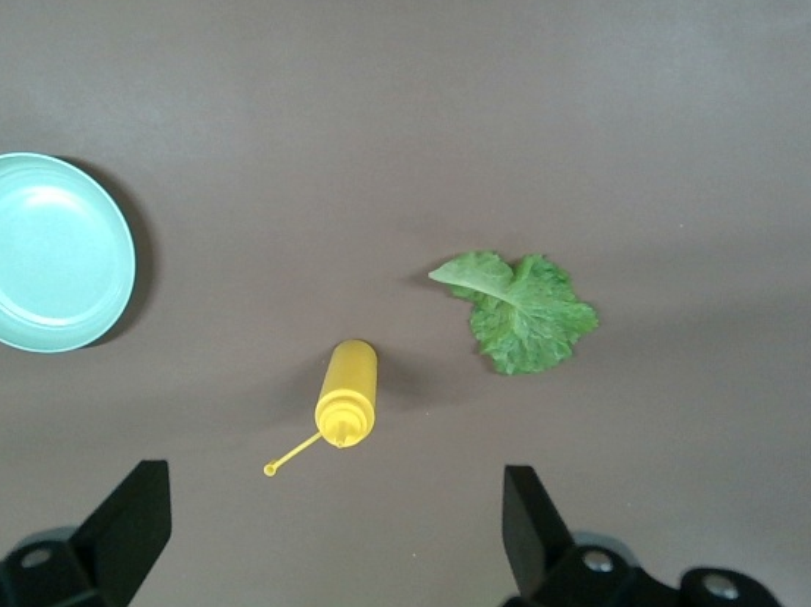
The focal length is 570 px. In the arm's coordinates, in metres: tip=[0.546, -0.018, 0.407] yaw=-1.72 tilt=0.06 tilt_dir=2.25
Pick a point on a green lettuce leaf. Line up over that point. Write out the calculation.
Green lettuce leaf: pixel (527, 318)
Spot straight below the gripper: (381, 263)
Gap right in the picture ≈ 0.141 m
Gap up in the picture ≈ -0.053 m
Picture right, in the arm's axes = (cos(yaw), sin(yaw)) = (cos(-1.72), sin(-1.72)) = (-0.149, -0.989)
Picture up, in the arm's axes = (-sin(yaw), cos(yaw)) = (0.989, -0.149)
Move = gap right × picture right + gap up × picture up = 0.141 × (-0.149, -0.989) + (-0.053) × (0.989, -0.149) = (-0.073, -0.132) m
Target = tip + move = (0.546, -0.018) + (-0.073, -0.132) = (0.473, -0.150) m
Distance to move = √((-0.073)² + (-0.132)²) = 0.151 m
Already lined up (within 0.02 m)? 0.151 ≥ 0.02, so no
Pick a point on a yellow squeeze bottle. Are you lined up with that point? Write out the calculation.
Yellow squeeze bottle: pixel (343, 414)
Spot straight below the gripper: (381, 263)
Gap right in the picture ≈ -0.026 m
Gap up in the picture ≈ -0.094 m
Picture right, in the arm's axes = (cos(yaw), sin(yaw)) = (cos(-1.72), sin(-1.72)) = (-0.149, -0.989)
Picture up, in the arm's axes = (-sin(yaw), cos(yaw)) = (0.989, -0.149)
Move = gap right × picture right + gap up × picture up = -0.026 × (-0.149, -0.989) + (-0.094) × (0.989, -0.149) = (-0.089, 0.040) m
Target = tip + move = (0.546, -0.018) + (-0.089, 0.040) = (0.457, 0.022) m
Distance to move = √((-0.089)² + 0.040²) = 0.098 m
Lined up (within 0.02 m)? 0.098 ≥ 0.02, so no
